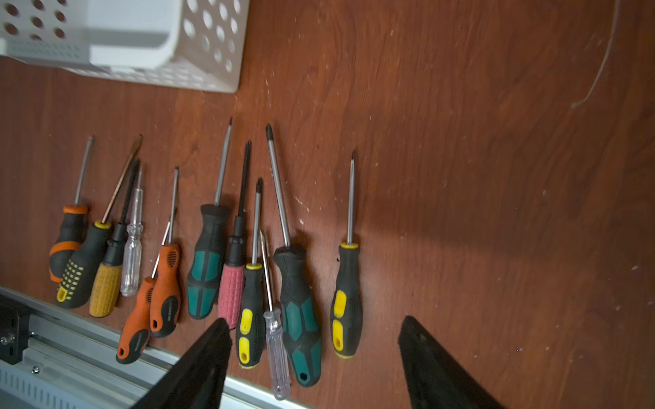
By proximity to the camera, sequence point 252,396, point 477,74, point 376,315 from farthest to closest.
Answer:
point 252,396
point 376,315
point 477,74

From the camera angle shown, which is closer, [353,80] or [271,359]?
[353,80]

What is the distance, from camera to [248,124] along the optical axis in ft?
0.693

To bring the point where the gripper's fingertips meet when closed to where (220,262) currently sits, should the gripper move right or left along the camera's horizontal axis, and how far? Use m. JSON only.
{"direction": "left", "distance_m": 0.087}

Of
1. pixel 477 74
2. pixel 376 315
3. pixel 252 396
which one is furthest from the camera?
pixel 252 396

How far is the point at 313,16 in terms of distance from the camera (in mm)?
193

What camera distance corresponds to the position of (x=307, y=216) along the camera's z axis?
20.6 centimetres

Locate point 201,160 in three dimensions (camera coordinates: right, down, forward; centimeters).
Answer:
(-11.2, -3.6, 22.5)

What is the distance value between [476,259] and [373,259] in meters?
0.078

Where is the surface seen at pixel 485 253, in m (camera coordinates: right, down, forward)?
(0.130, 0.038, 0.176)

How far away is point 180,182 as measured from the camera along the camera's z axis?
0.761 feet

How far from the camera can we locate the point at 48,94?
0.263 m

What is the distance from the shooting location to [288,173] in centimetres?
20.6

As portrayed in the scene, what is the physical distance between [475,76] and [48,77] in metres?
0.435

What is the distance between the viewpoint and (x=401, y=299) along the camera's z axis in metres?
0.192

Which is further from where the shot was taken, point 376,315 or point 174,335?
point 174,335

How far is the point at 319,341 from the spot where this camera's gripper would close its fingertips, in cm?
11.2

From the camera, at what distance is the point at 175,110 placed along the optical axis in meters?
0.227

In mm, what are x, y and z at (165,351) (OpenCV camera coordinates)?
(-164, 156, 251)

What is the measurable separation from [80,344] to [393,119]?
0.422 meters

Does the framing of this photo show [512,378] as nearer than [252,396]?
Yes

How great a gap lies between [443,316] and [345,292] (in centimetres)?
8.1

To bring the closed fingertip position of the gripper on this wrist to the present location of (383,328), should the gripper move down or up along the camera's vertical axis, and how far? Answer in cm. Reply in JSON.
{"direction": "down", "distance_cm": 5.3}

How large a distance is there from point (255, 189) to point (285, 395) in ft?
0.598

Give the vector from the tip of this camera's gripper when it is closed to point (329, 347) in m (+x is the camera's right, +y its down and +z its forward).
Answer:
(0.013, 0.076, 0.116)

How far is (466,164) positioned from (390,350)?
156mm

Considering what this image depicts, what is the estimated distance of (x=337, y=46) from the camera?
190mm
